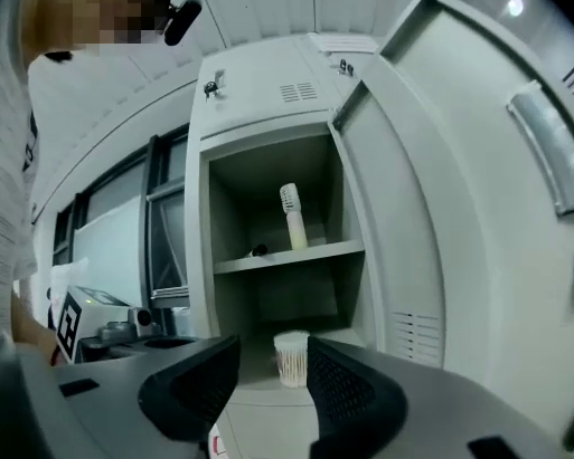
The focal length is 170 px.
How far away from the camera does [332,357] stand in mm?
66

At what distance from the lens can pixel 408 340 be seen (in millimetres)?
166

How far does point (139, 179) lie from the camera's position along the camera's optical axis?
112.6 centimetres

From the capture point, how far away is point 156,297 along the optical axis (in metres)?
0.919

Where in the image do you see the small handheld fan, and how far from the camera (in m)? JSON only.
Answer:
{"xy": [294, 217], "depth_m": 0.313}

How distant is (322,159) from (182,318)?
1272 millimetres

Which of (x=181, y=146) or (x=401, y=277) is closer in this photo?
(x=401, y=277)

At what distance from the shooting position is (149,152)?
117.2 centimetres

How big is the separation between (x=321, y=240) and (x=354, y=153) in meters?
0.396

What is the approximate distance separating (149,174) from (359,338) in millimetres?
1682

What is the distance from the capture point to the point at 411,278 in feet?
0.574

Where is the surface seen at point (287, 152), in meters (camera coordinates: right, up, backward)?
(0.002, 0.179, -0.380)

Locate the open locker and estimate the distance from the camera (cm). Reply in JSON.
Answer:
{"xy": [205, 299], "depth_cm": 21.9}

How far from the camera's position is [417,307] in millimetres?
161

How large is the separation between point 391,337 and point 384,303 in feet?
0.170

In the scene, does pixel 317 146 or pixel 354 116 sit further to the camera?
pixel 317 146

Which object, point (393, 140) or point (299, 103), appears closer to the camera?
point (393, 140)

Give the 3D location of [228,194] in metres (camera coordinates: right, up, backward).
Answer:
(-0.164, 0.102, -0.464)

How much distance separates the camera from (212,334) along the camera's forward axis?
0.208 meters
